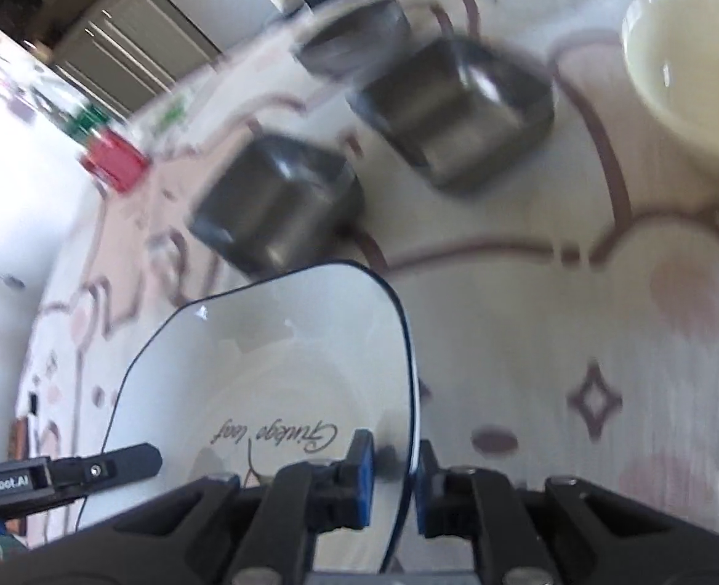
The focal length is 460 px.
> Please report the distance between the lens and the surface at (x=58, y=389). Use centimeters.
48.2 centimeters
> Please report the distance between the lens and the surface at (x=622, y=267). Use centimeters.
22.0 centimeters
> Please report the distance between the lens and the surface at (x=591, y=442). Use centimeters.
19.2 centimeters
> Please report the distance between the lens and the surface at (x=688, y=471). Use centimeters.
16.0 centimeters
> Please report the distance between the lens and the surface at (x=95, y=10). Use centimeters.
185.2 centimeters
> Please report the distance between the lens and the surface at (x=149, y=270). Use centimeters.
45.4 centimeters
